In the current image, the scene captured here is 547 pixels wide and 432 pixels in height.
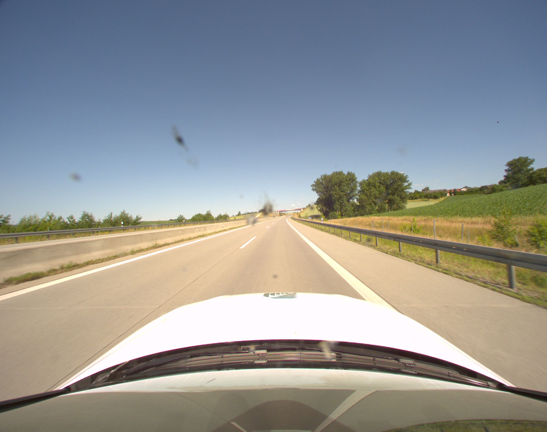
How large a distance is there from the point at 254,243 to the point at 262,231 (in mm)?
10527

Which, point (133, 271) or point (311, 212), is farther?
point (311, 212)

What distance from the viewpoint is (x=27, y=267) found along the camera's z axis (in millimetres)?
5426

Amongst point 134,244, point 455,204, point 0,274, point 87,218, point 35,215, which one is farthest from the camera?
point 455,204

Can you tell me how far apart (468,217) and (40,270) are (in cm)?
4073

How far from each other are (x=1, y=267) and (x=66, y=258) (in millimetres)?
1474

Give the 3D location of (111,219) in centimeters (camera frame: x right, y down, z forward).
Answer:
(-2497, 62, 3078)

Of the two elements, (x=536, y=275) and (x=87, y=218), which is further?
(x=87, y=218)

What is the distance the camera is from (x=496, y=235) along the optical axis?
12.5 metres

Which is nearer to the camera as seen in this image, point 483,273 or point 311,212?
point 483,273

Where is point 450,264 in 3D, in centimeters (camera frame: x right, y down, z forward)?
(546, 153, 645)

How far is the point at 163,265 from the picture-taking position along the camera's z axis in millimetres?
6699

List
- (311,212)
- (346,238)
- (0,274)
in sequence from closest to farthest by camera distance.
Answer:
(0,274) < (346,238) < (311,212)

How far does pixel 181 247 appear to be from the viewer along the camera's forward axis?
10734 mm

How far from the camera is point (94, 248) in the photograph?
24.3 ft

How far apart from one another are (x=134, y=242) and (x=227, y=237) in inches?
266

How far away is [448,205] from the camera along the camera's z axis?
183ft

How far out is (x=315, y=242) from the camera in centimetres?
1202

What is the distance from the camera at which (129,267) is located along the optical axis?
21.4ft

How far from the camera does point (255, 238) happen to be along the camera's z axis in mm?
14939

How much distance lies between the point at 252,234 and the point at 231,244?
6.58 metres

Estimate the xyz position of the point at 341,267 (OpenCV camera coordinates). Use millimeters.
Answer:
(1869, 1529, 6001)

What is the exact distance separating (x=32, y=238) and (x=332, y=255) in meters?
25.0
